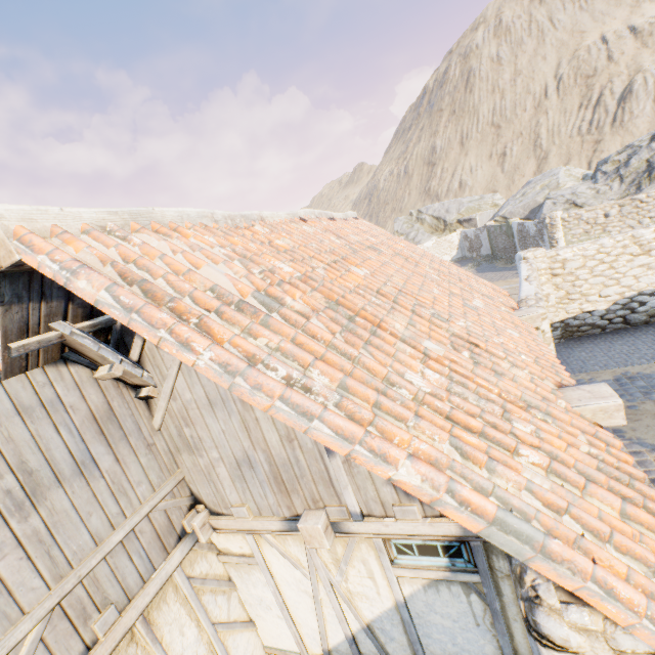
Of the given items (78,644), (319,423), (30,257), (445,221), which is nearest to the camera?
(319,423)

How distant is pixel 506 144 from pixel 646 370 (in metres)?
61.9

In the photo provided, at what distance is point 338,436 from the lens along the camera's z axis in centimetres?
152

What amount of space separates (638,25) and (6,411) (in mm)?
81219

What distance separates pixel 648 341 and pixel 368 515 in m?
11.1

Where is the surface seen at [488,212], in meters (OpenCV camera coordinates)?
(18.13, -12.95, 36.84)

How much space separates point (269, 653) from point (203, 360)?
4.56 metres

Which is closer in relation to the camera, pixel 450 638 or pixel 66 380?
pixel 66 380

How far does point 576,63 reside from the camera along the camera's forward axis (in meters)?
52.8

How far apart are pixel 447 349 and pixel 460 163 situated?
232ft

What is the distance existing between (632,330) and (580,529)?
11.8 m

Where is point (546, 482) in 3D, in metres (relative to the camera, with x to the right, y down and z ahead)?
(1.24, 0.88, 1.86)

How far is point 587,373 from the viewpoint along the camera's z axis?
885 cm

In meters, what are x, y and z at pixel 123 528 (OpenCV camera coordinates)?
(-1.69, 1.67, 2.72)

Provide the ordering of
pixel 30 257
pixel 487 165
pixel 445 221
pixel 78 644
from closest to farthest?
1. pixel 30 257
2. pixel 78 644
3. pixel 445 221
4. pixel 487 165

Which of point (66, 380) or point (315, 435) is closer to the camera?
point (315, 435)

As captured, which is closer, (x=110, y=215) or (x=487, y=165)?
(x=110, y=215)

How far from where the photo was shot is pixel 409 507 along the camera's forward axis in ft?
8.09

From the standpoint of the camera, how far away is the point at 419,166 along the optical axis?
7294 centimetres

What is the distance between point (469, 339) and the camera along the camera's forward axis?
352 centimetres

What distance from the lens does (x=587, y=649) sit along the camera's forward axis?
155cm

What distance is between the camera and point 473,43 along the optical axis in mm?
74125

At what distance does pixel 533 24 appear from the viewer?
64.6 m
